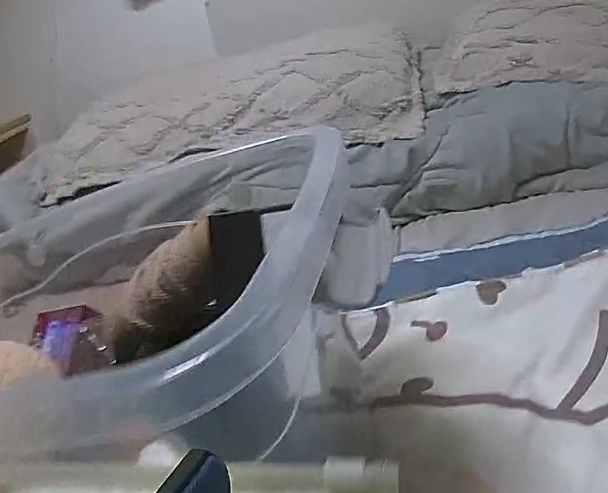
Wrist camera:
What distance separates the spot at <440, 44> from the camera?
Looks like 1.055m.
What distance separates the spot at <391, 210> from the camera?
Looks like 0.699m.
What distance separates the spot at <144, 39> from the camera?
Looks like 1.147m.
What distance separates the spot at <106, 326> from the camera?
Looks like 0.385m.
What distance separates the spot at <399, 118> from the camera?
Looks like 0.710m.
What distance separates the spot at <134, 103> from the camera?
Looks like 0.889m.
